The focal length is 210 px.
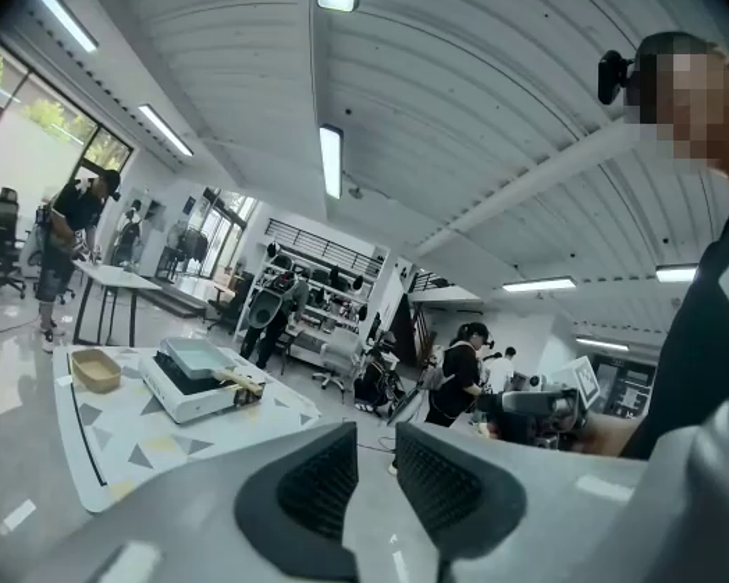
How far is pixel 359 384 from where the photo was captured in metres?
2.627

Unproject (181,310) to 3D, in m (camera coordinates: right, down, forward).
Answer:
(-3.104, 0.236, 2.947)

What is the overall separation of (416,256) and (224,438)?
4.112 m

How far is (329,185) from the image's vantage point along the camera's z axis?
244.6 cm

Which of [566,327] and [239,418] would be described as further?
[566,327]

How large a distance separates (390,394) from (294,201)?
12.332 ft

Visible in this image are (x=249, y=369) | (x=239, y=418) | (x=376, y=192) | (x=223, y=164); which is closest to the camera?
(x=239, y=418)

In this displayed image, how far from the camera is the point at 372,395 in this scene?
251.3 cm

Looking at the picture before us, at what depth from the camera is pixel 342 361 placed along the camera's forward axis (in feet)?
9.904

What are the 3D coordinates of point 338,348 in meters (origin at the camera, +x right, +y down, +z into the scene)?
(-0.392, 0.852, 3.060)

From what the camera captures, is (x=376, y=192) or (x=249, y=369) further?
(x=376, y=192)

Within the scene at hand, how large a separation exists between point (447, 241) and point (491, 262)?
90.2 centimetres

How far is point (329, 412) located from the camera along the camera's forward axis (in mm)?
2157

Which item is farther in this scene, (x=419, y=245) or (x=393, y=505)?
(x=419, y=245)

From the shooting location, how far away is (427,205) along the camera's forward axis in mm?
2685

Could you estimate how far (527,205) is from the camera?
1.790 metres

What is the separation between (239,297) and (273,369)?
4.688ft

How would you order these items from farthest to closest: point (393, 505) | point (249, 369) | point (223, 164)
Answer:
point (223, 164) → point (393, 505) → point (249, 369)

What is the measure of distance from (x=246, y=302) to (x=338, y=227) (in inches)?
83.53

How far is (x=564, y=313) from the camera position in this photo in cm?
337.8

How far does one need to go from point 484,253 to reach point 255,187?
4377 mm

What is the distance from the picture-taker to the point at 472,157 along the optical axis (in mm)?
1658

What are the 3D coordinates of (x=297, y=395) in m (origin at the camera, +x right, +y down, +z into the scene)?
(-0.288, 0.432, 0.794)
